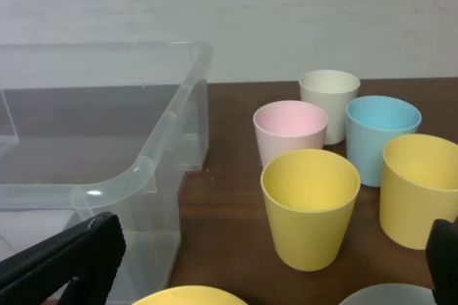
Looking at the picture, what's the actual width of the yellow cup seen at (309,178)? (in inches) Answer in a sentence. The width of the yellow cup seen at (309,178) is 2.5 inches.
How much does the yellow cup seen at (309,178) measure along its longest side? (in inches) Answer in a sentence. The estimated length of the yellow cup seen at (309,178) is 3.9 inches.
In this picture, how far from the camera is the yellow cup seen at (309,178)? (in inches) Answer in a sentence. The distance between the lens and the yellow cup seen at (309,178) is 11.1 inches.
